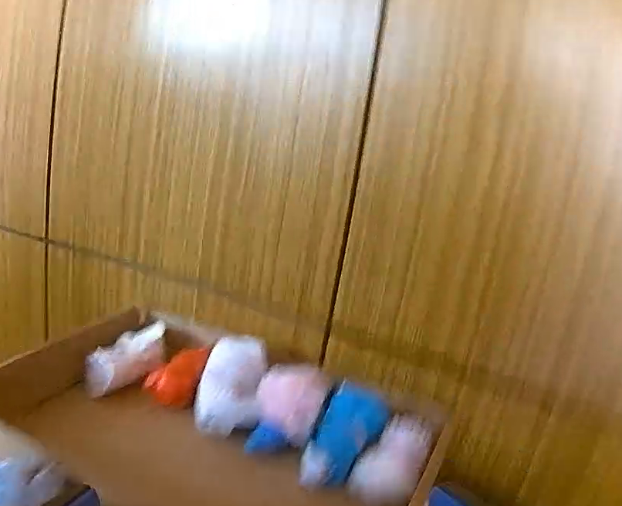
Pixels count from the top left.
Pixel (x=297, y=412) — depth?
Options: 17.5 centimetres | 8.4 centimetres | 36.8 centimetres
36.8 centimetres
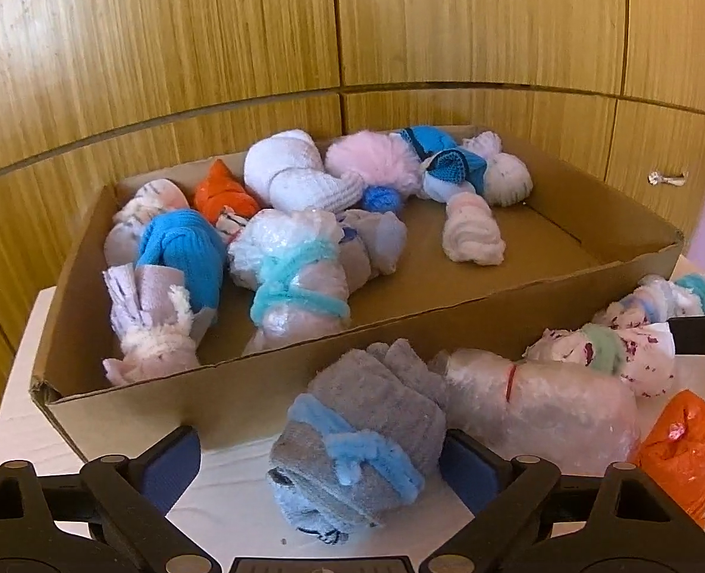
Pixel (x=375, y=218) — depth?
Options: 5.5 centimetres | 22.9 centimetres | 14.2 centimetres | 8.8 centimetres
22.9 centimetres
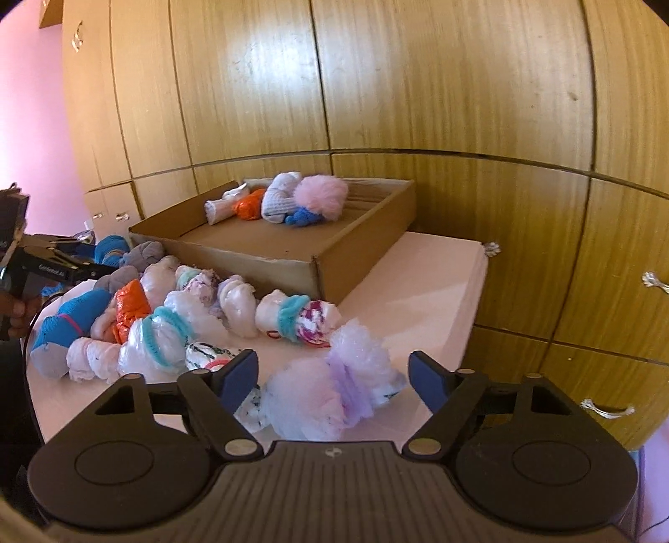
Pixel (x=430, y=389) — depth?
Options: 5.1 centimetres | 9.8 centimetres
9.8 centimetres
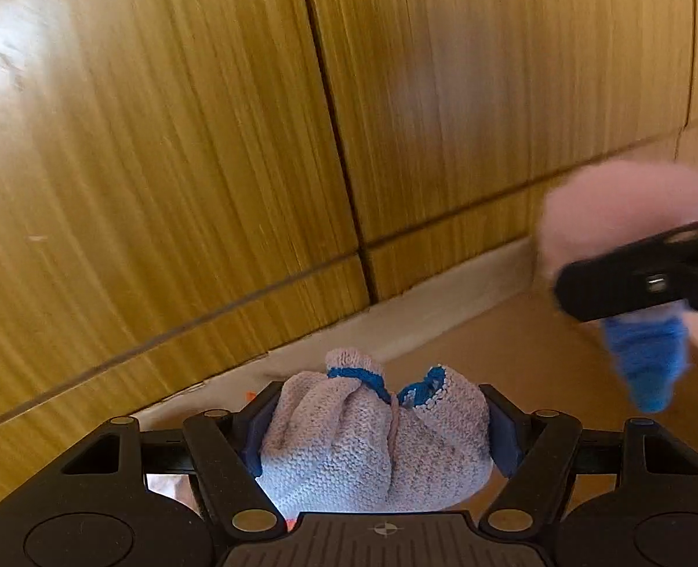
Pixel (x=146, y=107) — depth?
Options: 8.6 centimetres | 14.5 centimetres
14.5 centimetres
